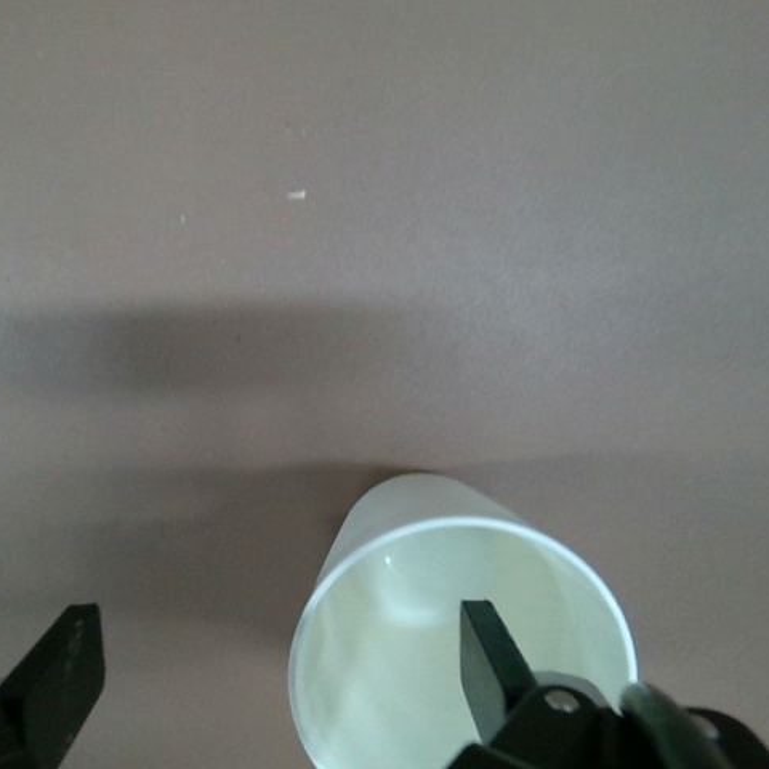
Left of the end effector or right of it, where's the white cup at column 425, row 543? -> right
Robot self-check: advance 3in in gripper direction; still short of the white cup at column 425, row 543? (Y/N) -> N
